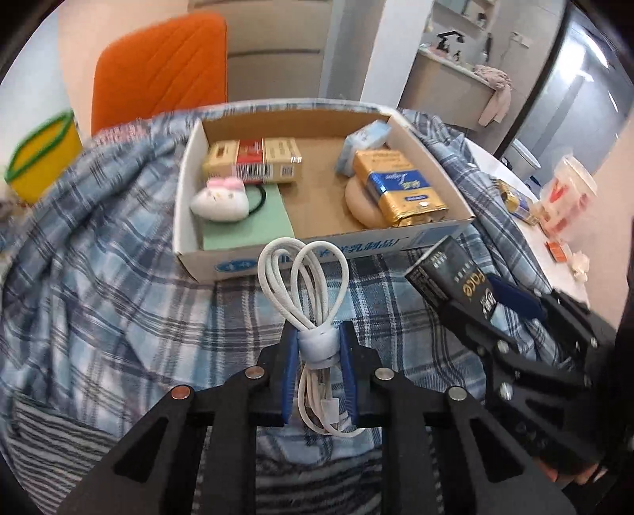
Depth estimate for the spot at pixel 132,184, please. About 0.200 meters.
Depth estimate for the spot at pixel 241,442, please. About 0.048 meters.
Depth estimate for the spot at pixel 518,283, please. About 0.191 meters.
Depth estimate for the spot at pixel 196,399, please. About 0.066 meters.
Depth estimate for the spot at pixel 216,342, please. About 0.147 meters.
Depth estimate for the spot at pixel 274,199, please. About 0.201 meters.
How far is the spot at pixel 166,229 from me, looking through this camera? About 0.183 meters.
